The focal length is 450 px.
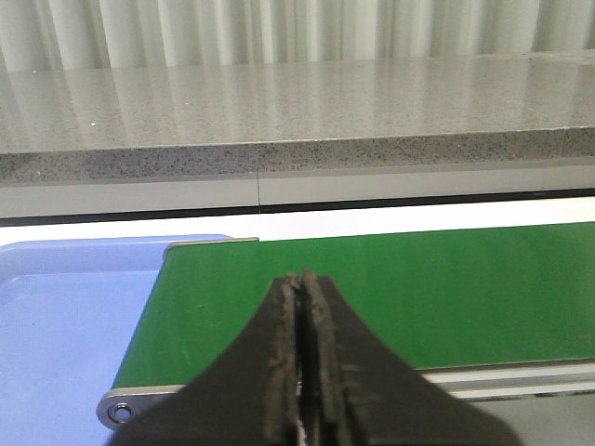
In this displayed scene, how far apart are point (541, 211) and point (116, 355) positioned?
1.583 ft

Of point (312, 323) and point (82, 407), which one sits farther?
point (82, 407)

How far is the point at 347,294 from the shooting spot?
31.3 centimetres

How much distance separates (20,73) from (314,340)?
1.213m

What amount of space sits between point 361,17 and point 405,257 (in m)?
0.872

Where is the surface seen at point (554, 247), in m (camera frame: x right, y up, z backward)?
(0.198, -0.035, -0.355)

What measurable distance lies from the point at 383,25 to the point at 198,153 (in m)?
0.742

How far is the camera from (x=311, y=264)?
13.71 inches

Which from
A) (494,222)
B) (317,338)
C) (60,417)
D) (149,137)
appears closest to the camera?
(317,338)

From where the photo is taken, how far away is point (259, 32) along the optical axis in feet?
3.546

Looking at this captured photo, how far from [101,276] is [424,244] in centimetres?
31.3

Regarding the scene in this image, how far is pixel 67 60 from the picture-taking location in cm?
105.2

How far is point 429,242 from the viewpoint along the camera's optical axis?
369 millimetres

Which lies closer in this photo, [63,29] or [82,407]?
[82,407]

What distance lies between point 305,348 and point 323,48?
1082 millimetres

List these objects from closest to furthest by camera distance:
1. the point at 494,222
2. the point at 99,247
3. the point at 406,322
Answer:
the point at 406,322 < the point at 99,247 < the point at 494,222

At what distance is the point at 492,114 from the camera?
0.611 metres

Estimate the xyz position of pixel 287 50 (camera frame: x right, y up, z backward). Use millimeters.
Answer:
(-26, 367, -1106)

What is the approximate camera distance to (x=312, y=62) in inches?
42.13

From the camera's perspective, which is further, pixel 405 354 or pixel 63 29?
pixel 63 29

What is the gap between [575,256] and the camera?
1.121ft

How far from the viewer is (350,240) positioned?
377 millimetres

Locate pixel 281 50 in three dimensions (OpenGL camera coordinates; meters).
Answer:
(-0.041, 0.368, -1.108)
